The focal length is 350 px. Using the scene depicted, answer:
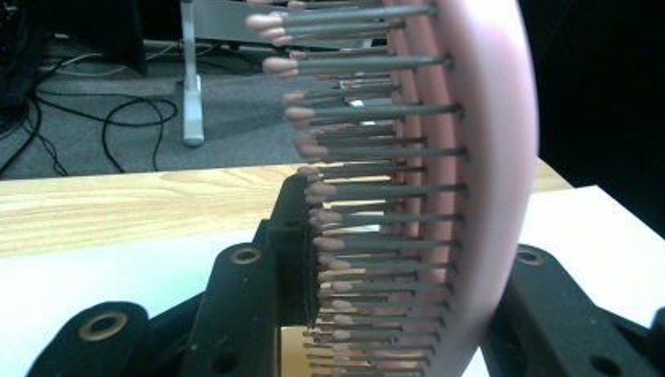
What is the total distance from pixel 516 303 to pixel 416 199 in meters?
0.027

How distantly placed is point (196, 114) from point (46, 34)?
2.608ft

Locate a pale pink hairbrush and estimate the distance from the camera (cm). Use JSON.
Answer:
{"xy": [476, 157], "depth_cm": 5.4}

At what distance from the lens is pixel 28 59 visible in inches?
50.68

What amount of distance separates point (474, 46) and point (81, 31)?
6.013ft

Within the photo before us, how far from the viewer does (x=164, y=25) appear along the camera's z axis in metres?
1.670

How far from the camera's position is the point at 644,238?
36.2cm

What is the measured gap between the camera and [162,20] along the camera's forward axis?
1.650m

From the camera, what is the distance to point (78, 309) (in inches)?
7.99

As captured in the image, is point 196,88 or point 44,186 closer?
point 44,186

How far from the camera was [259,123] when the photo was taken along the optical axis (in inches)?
57.67

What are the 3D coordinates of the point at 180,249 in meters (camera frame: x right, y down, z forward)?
(-0.107, 0.043, 0.246)

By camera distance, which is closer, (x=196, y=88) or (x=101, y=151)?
(x=101, y=151)

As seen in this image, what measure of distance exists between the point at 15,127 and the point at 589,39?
5.997 feet

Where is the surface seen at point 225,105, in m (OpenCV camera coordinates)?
(-0.459, -0.355, 1.512)

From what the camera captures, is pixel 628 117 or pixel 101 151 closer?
pixel 628 117

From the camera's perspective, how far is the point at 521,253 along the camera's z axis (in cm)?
7.7

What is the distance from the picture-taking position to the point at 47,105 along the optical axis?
4.185 ft
